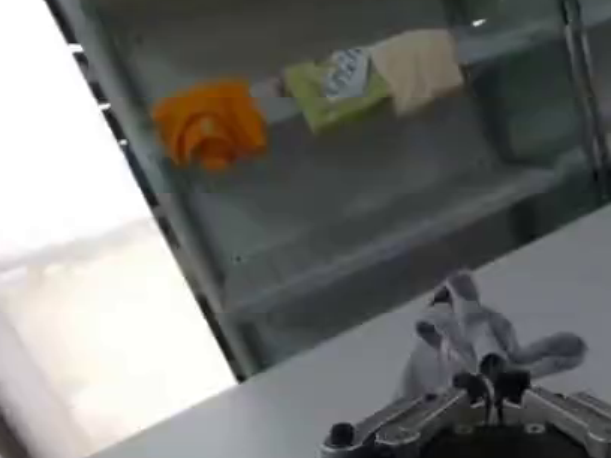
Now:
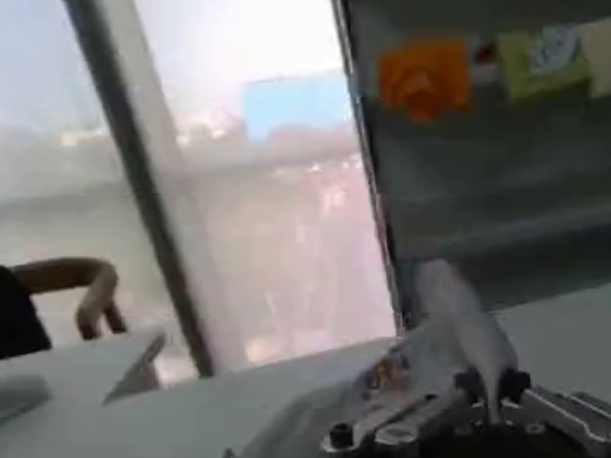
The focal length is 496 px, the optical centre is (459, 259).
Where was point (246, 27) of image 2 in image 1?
[8, 97]
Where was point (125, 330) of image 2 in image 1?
out of view
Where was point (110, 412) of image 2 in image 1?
out of view
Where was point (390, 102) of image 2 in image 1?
[177, 157]
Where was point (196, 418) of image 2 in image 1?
out of view
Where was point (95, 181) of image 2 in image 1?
out of view
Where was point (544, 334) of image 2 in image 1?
[327, 379]
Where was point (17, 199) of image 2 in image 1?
out of view
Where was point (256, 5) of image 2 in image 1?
[16, 70]
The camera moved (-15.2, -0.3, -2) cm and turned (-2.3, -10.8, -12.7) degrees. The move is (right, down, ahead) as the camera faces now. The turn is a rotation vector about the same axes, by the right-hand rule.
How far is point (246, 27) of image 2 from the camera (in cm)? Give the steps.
Same point in image 1: (8, 97)
Lens distortion: small
Without the rotation = (8, 97) rotated by (2.3, 10.8, 12.7) degrees = (190, 22)
Shift in x = 190 - 246 = -56 px
Pixels from centre = 190 - 459 = -269 px
Depth = (focal length * move right - pixels from centre * move ahead) / shift = (496 * (-15.2) - (-269) * (-2)) / (-56) = (-7539.2 - 538) / (-56) = -8077.2 / (-56) = 144.2 cm
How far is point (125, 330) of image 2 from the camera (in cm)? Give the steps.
Same point in image 1: out of view, so can't triangulate
Depth ~ 131.9 cm
